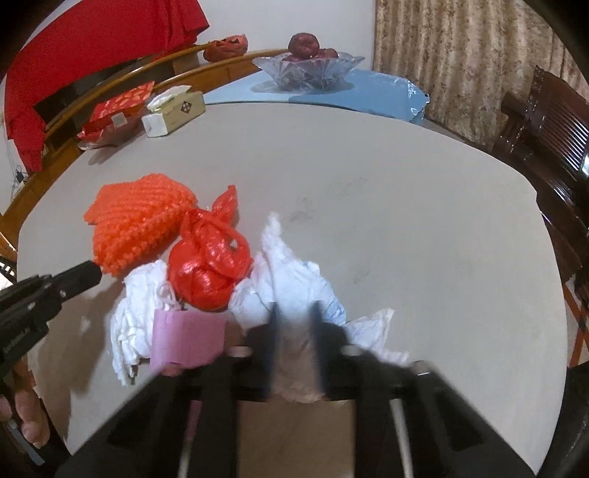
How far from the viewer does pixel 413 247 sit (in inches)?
6.29

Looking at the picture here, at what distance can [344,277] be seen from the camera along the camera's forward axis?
15.0 centimetres

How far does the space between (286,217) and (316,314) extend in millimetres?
100

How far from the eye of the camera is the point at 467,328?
4.58 inches

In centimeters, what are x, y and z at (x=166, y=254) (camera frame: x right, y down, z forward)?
(-11.1, 0.4, 17.3)

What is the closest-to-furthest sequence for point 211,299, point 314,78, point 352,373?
point 352,373 < point 211,299 < point 314,78

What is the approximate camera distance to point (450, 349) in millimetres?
111

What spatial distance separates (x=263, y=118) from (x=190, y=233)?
0.284 m

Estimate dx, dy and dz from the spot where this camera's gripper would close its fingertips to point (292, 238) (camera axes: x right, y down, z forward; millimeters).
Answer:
(-3, -46, 45)

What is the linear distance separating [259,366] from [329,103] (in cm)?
43.1

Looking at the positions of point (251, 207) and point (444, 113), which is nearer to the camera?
point (251, 207)

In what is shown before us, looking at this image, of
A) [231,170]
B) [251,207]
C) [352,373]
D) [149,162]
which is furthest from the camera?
[149,162]

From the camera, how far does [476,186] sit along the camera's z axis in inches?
7.96

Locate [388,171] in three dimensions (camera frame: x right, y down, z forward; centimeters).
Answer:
(10.1, -8.6, 21.9)

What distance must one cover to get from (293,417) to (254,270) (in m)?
0.089

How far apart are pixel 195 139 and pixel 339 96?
30.3cm

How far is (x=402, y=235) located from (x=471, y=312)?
83mm

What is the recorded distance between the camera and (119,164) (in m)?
0.322

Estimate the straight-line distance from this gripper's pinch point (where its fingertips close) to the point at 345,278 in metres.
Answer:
0.043

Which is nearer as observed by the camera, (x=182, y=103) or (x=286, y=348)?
(x=286, y=348)

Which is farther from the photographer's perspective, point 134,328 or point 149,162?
point 149,162

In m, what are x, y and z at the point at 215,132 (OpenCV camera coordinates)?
(-0.130, -0.195, 0.320)

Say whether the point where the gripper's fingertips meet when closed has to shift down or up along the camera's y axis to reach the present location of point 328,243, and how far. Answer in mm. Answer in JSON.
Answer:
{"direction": "up", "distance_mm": 41}

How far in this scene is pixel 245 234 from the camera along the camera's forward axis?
0.591 ft

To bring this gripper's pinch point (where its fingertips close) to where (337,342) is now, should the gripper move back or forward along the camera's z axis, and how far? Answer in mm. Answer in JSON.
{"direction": "back", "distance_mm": 41}

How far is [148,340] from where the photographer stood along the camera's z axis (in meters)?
0.106

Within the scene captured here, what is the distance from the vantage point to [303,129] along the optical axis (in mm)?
288
